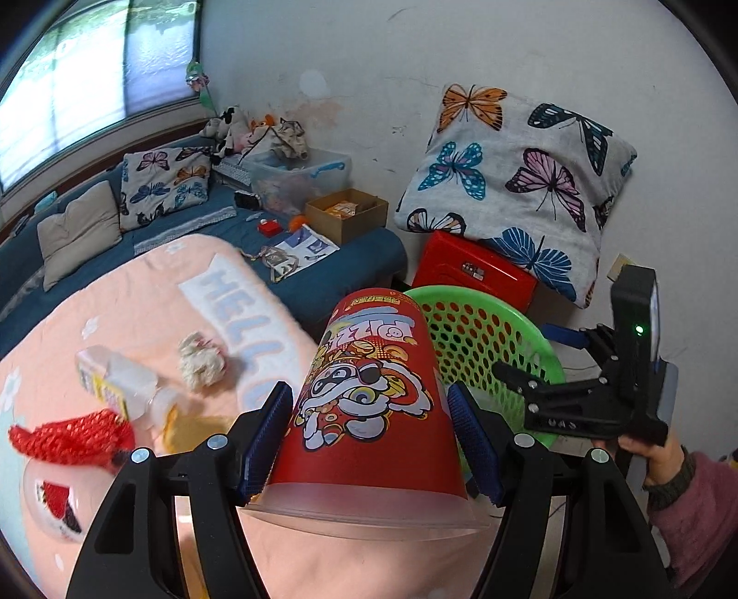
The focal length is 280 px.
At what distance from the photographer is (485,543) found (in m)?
0.167

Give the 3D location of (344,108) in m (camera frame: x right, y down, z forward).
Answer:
(-0.099, -0.854, 0.958)

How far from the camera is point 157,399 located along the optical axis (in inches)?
7.58

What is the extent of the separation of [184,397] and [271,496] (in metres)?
0.244

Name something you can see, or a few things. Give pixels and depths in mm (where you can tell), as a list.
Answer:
- clear plastic bottle (124,382)
- crumpled paper ball (202,360): 233 mm
- red printed paper cup (369,392): 92 mm
- green perforated basket (488,332): 423 mm

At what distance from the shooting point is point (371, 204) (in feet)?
3.461

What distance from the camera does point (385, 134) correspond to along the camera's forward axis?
0.918 metres

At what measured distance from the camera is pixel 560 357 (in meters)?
0.845

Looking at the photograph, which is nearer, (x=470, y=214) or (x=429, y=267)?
(x=470, y=214)

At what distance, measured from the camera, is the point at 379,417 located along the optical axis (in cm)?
8.4

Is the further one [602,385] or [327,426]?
[602,385]

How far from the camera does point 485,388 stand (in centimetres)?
45.8

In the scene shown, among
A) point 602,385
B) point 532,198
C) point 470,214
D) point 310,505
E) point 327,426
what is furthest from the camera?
point 470,214

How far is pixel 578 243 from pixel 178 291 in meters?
0.781

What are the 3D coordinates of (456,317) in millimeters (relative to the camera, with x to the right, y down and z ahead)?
(139, 6, 431)

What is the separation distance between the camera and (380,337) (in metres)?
0.115

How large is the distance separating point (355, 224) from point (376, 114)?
0.453m

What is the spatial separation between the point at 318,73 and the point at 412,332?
135.7 centimetres
